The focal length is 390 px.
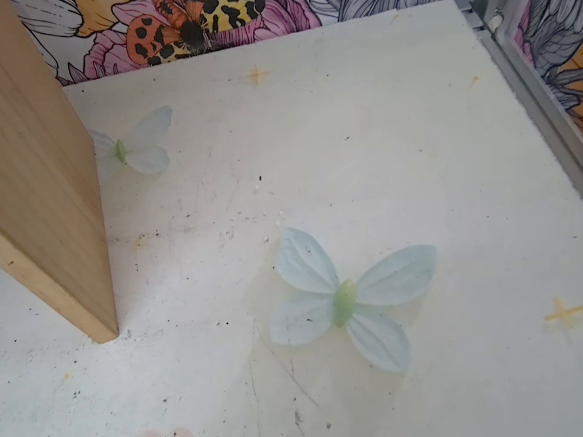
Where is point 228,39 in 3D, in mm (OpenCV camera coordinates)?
(-72, -179, 449)

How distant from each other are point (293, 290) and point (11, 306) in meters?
0.210

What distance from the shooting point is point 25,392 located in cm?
22.9

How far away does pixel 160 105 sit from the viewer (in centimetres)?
38.2

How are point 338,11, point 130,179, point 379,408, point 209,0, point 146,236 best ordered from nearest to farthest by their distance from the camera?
point 379,408
point 146,236
point 130,179
point 209,0
point 338,11

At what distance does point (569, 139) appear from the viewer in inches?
14.97

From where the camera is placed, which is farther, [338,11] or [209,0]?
[338,11]

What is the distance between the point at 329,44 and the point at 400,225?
0.687 ft

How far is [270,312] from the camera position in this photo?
252mm

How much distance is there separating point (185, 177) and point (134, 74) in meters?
0.164

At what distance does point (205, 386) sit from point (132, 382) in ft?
0.158

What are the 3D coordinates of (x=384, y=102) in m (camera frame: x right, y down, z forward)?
(0.076, -0.089, 0.358)

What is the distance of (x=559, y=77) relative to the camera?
0.406 meters

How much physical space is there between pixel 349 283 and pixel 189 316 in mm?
108

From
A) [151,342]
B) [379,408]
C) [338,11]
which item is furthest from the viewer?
[338,11]

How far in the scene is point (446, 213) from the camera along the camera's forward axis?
287 mm

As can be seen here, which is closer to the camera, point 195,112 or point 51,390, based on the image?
point 51,390

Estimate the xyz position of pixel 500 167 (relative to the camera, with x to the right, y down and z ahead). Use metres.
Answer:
(0.148, -0.031, 0.307)

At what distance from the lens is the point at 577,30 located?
14.98 inches

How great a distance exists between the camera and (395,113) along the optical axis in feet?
1.145

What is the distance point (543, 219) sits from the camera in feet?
0.914

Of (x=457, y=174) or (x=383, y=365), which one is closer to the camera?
(x=383, y=365)

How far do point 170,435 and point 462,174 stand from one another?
26.1 cm
